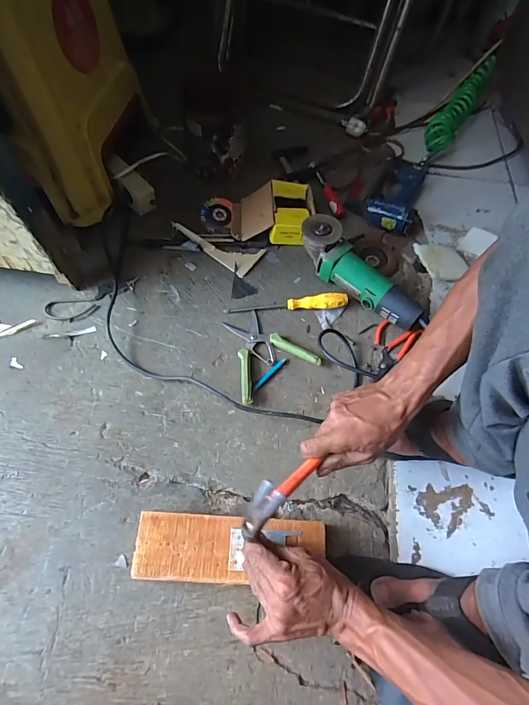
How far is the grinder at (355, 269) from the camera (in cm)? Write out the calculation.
Edges: (303, 222), (408, 331)
Real size across the line of sight ≈ 27.4 cm
Size in pixels = √((408 - 303)² + (331 - 222)²) = 151 px
Focal length ≈ 390 px
Distance = focal length · real size / size in pixels = 390 · 27.4 / 151 = 70.8 cm
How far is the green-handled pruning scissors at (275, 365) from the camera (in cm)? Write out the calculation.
Edges: (241, 402), (320, 358)
Real size across the line of sight ≈ 15.3 cm
Size in pixels = √((320 - 241)² + (402 - 358)²) = 90 px
Distance = focal length · real size / size in pixels = 390 · 15.3 / 90 = 66.3 cm
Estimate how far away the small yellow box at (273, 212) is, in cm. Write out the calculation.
Edges: (232, 212), (315, 212)
Real size across the line of sight ≈ 16.6 cm
Size in pixels = 315 - 232 = 83 px
Distance = focal length · real size / size in pixels = 390 · 16.6 / 83 = 78.0 cm
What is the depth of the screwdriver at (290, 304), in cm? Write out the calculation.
Edges: (224, 311), (348, 299)
Real size across the line of sight ≈ 22.6 cm
Size in pixels = √((348 - 224)² + (311 - 299)²) = 125 px
Distance = focal length · real size / size in pixels = 390 · 22.6 / 125 = 70.5 cm
